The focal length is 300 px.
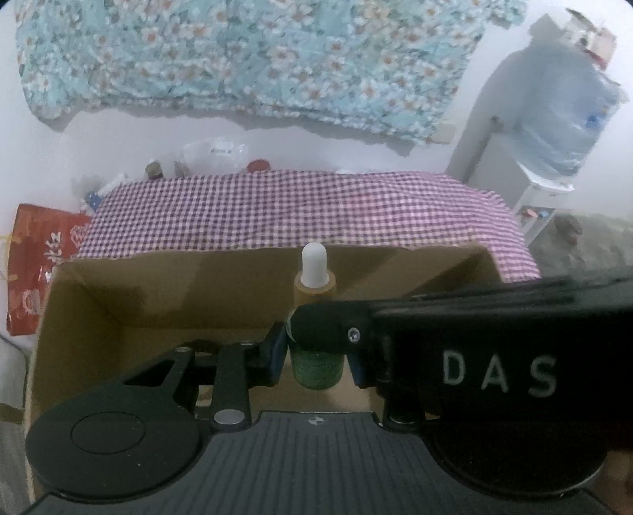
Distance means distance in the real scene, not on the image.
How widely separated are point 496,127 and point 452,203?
2.180ft

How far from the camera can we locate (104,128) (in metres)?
0.64

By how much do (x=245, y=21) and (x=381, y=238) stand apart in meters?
0.57

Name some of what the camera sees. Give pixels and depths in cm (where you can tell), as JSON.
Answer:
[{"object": "water dispenser", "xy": [554, 130]}, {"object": "floral cloth", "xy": [256, 59], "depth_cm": 56.3}, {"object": "open cardboard box", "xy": [178, 261], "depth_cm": 16.2}, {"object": "purple checked cloth", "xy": [297, 206], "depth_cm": 33.2}, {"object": "green dropper bottle", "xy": [316, 370], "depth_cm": 13.5}, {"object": "red bag", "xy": [39, 253]}]

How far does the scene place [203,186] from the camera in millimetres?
342

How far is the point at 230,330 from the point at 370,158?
0.77 meters

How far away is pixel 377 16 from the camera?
0.49 m

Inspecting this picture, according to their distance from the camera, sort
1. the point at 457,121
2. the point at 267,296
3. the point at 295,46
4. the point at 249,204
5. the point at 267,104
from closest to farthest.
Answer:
1. the point at 267,296
2. the point at 249,204
3. the point at 295,46
4. the point at 267,104
5. the point at 457,121

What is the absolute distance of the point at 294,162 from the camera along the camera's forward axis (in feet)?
2.82

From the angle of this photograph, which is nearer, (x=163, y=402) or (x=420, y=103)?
(x=163, y=402)

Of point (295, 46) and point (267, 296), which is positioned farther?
point (295, 46)

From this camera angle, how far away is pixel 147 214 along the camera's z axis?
31.1 centimetres

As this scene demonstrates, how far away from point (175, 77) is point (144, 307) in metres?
0.64

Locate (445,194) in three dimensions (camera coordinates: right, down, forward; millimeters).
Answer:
(167, -86, 352)

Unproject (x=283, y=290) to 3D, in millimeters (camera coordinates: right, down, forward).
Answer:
(-24, 21, 201)

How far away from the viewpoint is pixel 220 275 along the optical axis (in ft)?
0.58

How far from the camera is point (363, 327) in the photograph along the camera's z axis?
8.5cm

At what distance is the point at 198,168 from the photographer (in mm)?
827
